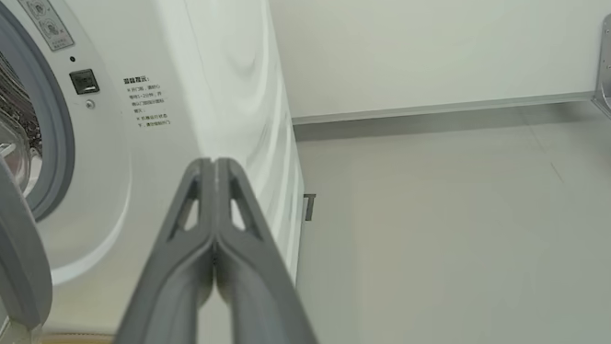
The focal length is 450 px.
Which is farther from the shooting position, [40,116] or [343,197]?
[343,197]

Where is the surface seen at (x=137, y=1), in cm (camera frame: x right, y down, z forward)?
(-11.7, -12.2, 30.1)

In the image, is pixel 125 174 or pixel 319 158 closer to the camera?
pixel 125 174

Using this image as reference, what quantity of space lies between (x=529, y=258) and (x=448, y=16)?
451mm

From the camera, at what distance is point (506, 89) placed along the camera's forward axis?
0.997 m

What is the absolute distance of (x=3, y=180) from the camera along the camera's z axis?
0.766 ft

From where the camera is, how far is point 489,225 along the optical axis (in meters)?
0.828

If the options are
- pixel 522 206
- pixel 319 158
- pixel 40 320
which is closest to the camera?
pixel 40 320

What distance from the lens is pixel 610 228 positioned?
792 mm

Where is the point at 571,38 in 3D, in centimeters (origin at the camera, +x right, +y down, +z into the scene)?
(47.5, -24.5, 93.5)

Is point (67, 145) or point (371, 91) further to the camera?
point (371, 91)

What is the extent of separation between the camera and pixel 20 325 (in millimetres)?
275

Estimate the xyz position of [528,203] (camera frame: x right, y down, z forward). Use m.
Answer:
(0.369, 0.054, 0.865)

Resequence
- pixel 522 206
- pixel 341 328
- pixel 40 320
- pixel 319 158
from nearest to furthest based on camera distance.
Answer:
1. pixel 40 320
2. pixel 341 328
3. pixel 522 206
4. pixel 319 158

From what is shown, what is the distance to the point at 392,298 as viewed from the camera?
2.344 feet

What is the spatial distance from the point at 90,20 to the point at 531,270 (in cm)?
69.0

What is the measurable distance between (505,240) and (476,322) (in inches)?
7.02

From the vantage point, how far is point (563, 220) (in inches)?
32.33

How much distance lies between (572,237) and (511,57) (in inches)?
14.33

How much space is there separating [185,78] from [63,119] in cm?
13.3

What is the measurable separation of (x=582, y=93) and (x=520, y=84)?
0.378 ft

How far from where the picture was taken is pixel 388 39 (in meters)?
0.940

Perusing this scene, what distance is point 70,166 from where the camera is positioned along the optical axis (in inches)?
15.79
